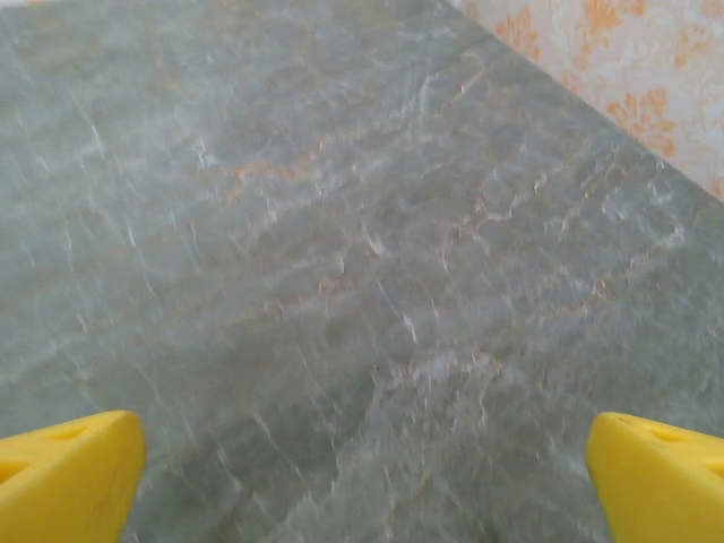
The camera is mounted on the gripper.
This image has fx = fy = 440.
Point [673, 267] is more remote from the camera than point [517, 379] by 0.033 m.
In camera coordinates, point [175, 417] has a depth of 0.143 m.
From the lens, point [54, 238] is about 0.190 m away.
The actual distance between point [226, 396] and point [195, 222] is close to 0.086 m.
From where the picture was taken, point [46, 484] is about 0.067 m away.
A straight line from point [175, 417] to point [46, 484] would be 0.078 m long.
